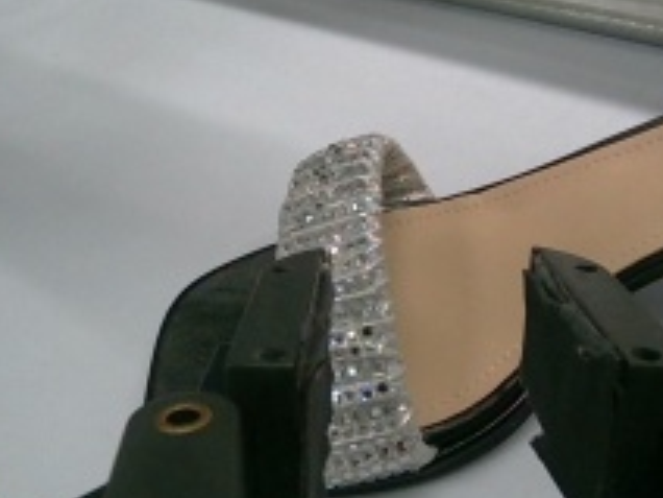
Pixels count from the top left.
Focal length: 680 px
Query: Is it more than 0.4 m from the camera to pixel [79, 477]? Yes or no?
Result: no
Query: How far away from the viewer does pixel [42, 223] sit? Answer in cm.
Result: 28.1 cm
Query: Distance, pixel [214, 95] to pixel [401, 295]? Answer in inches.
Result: 6.7 in
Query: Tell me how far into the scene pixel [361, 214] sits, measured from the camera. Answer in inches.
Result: 6.8 in
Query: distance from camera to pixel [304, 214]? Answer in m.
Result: 0.182 m
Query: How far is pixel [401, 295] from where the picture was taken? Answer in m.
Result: 0.193 m
